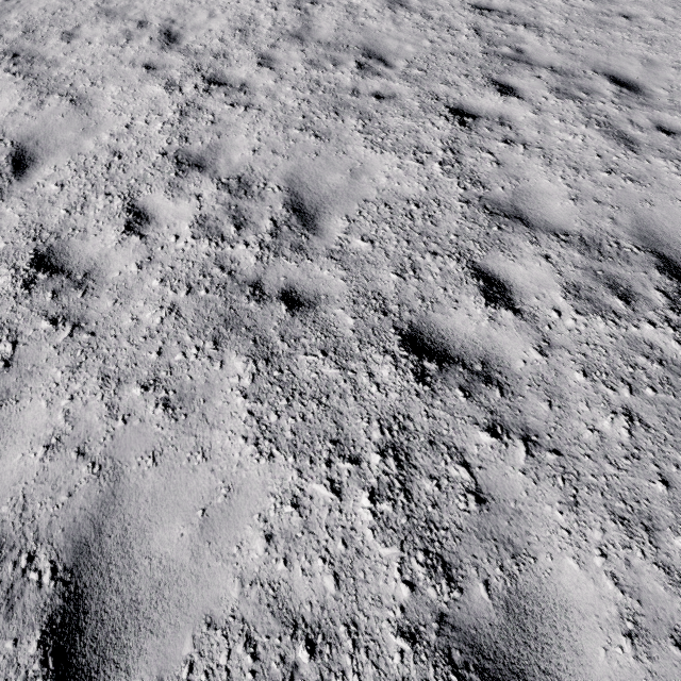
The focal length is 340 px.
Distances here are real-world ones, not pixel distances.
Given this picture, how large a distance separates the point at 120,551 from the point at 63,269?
3.01 m

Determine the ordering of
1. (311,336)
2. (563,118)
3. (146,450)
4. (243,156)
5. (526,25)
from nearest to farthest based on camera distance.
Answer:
(146,450) < (311,336) < (243,156) < (563,118) < (526,25)

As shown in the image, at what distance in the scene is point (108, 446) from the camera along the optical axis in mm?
2646

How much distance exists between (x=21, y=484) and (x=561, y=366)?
14.4ft

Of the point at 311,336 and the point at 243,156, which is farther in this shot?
the point at 243,156

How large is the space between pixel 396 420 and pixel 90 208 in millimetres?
4465

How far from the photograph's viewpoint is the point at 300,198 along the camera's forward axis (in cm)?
420

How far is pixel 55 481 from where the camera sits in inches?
99.0

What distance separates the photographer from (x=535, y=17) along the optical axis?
22.4 ft

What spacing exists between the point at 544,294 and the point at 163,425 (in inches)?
145

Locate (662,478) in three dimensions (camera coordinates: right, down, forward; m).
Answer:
(2.33, 1.00, 2.46)

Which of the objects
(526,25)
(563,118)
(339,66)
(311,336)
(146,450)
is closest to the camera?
(146,450)

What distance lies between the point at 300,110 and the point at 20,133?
4151 millimetres

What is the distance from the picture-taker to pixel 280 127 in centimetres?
499

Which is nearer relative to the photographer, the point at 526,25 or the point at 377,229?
the point at 377,229

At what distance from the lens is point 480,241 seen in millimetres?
3775

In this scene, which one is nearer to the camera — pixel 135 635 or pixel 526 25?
pixel 135 635

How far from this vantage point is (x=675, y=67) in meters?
5.79

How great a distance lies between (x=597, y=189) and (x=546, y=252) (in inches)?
54.2

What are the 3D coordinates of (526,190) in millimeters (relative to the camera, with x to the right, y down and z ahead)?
(2279, -1835, 4180)

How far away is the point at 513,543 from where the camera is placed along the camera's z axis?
2.26m

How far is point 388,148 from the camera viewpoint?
185 inches

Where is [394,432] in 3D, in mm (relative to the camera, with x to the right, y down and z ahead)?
(421, 721, 2668)
